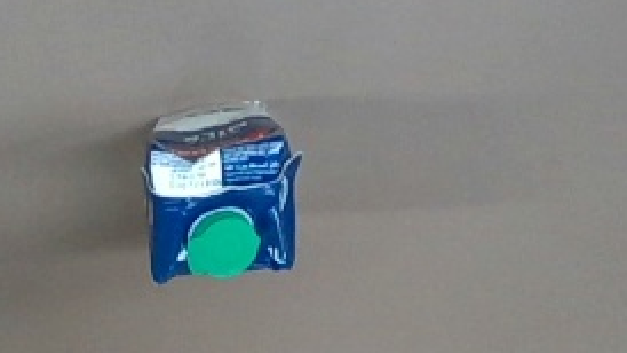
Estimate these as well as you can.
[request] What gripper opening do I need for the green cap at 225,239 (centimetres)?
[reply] about 3.3 centimetres
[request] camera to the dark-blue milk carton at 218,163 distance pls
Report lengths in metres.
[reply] about 0.413 metres
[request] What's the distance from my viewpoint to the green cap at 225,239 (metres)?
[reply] about 0.413 metres
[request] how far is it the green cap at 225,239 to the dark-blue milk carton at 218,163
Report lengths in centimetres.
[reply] about 3.5 centimetres
